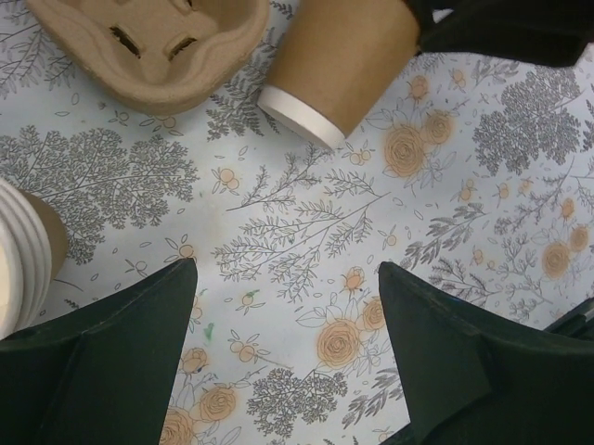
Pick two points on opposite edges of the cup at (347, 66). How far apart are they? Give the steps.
Physical span ~ 7.0 cm
Edge pixels: (284, 37), (388, 85)
Apparent span = sqrt((388 - 284)**2 + (85 - 37)**2) = 115 px
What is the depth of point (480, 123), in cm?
33.6
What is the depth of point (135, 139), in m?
0.242
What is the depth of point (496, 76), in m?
0.338
